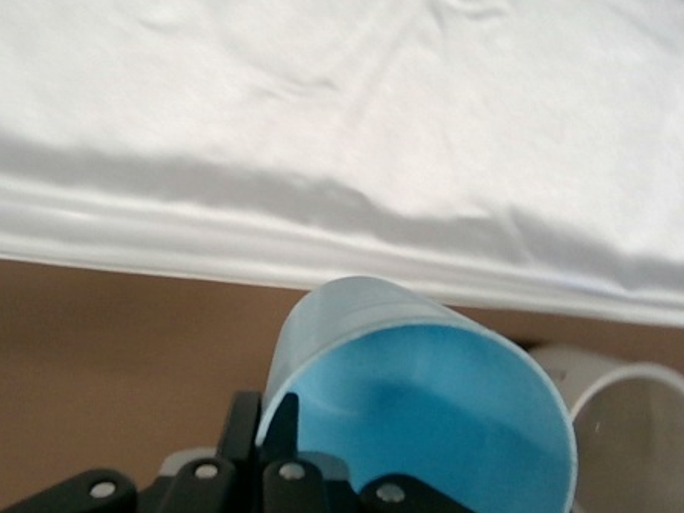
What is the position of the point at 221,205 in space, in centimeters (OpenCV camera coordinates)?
(-7.2, -3.0, 34.7)

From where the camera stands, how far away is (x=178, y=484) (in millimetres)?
114

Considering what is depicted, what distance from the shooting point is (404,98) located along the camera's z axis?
1.191 feet

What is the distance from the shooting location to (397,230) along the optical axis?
1.214 ft

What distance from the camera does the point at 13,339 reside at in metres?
0.343

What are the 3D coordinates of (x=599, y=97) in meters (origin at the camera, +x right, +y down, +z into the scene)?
(0.166, -0.103, 0.388)

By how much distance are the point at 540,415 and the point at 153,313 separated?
25.6cm

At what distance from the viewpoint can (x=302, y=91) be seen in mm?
351

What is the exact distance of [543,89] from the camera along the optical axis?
0.380m

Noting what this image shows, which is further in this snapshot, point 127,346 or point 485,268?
point 485,268

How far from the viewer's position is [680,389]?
374 mm

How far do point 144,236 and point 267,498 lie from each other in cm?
25.8

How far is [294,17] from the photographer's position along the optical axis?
1.129ft

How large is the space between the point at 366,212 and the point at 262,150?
7.3 cm

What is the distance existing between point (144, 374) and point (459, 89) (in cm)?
26.3

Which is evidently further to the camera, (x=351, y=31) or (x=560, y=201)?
(x=560, y=201)

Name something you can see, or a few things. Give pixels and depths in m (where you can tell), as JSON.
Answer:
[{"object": "mug", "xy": [643, 452]}, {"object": "blue cup", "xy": [418, 421], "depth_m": 0.213}]

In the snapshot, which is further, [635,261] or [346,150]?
[635,261]
